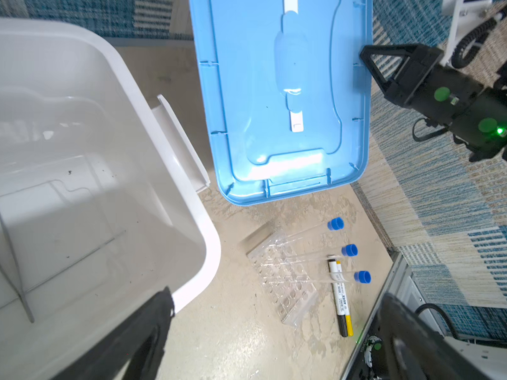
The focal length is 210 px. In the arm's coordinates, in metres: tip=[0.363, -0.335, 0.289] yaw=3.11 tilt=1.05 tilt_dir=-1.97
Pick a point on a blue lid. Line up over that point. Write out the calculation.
Blue lid: pixel (280, 98)
Going straight down, the gripper lands at: (168, 304)
Gap right in the picture ≈ 0.062 m
Gap up in the picture ≈ 0.232 m
Picture right, in the arm's axes = (cos(yaw), sin(yaw)) = (cos(3.11), sin(3.11)) = (-1.000, 0.032)
Picture up, in the arm's axes = (-sin(yaw), cos(yaw)) = (-0.032, -1.000)
Move = gap right · picture right + gap up · picture up = 0.062 · (-1.000, 0.032) + 0.232 · (-0.032, -1.000) = (-0.069, -0.230) m
New position = tip + move = (0.363, -0.335) + (-0.069, -0.230) = (0.294, -0.565) m
Distance to move = √((-0.069)² + (-0.230)²) = 0.240 m
Already lined up (within 0.02 m)? 0.240 ≥ 0.02, so no
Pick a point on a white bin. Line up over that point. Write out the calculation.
White bin: pixel (66, 148)
Going straight down, the gripper lands at: (168, 304)
Gap right in the picture ≈ -0.161 m
Gap up in the picture ≈ 0.169 m
Picture right, in the arm's axes = (cos(yaw), sin(yaw)) = (cos(3.11), sin(3.11)) = (-1.000, 0.032)
Picture up, in the arm's axes = (-sin(yaw), cos(yaw)) = (-0.032, -1.000)
Move = gap right · picture right + gap up · picture up = -0.161 · (-1.000, 0.032) + 0.169 · (-0.032, -1.000) = (0.156, -0.174) m
New position = tip + move = (0.363, -0.335) + (0.156, -0.174) = (0.519, -0.509) m
Distance to move = √(0.156² + (-0.174)²) = 0.234 m
Already lined up (within 0.02 m)? 0.234 ≥ 0.02, so no
